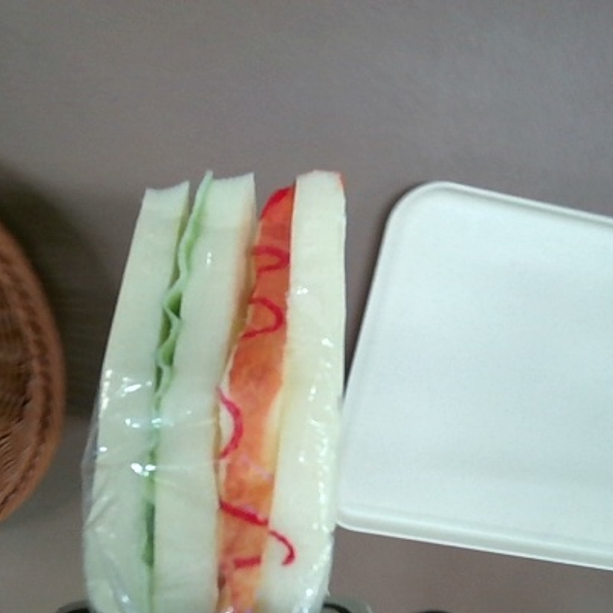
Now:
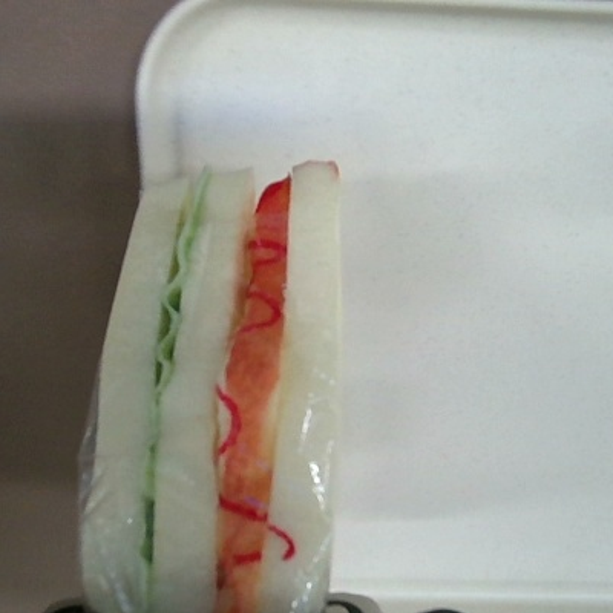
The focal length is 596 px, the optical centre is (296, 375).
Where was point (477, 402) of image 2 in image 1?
[519, 407]
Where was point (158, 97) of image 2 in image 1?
[395, 220]
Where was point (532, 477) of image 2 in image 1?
[542, 459]
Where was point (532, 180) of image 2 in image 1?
[567, 289]
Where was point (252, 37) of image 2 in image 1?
[446, 200]
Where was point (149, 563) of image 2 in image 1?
moved
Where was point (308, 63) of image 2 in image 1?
[470, 216]
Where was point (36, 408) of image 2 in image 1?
hidden
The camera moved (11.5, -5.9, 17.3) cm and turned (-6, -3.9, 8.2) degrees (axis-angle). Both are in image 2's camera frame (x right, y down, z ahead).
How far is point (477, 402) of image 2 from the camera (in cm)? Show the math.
Match in image 1: (519, 407)
Lens distortion: small
With the camera's turn undone = (519, 407) rotated by (6, 3.9, -8.2) degrees = (565, 309)
Disparity in y = 309 − 402 = -93 px
Pixels from centre = 309 − 375 = -66 px
Depth = (focal length × move down − pixels from centre × move ahead) ÷ disparity = (596 × (-5.9) − (-66) × 17.3) ÷ (-93) = (-3516.4 − (-1141.8)) ÷ (-93) = -2374.6 ÷ (-93) = 25.5 cm
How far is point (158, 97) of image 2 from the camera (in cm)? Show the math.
Match in image 1: (395, 220)
Lens distortion: small
With the camera's turn undone = (395, 220) rotated by (6, 3.9, -8.2) degrees = (412, 133)
Disparity in x = 412 − 158 = 254 px
Pixels from centre = 412 − 296 = 116 px
Depth = (focal length × move right − pixels from centre × move ahead) ÷ disparity = (596 × 11.5 − 116 × 17.3) ÷ 254 = (6854 − 2006.8) ÷ 254 = 4847.2 ÷ 254 = 19.1 cm
